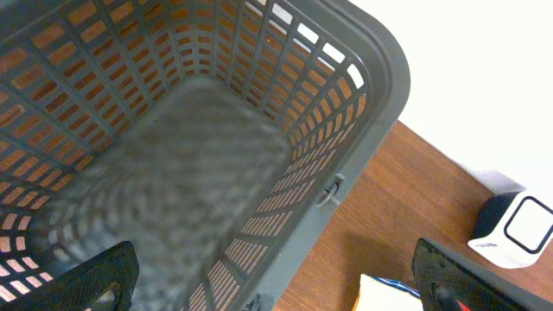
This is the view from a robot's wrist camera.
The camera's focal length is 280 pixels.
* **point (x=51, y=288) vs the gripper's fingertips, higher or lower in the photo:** Lower
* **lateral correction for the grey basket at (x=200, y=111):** Left
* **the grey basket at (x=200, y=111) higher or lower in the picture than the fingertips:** Higher
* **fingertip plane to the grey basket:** 0.389 meters
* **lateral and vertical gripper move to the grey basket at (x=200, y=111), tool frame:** Left 0.130 meters and down 0.070 meters
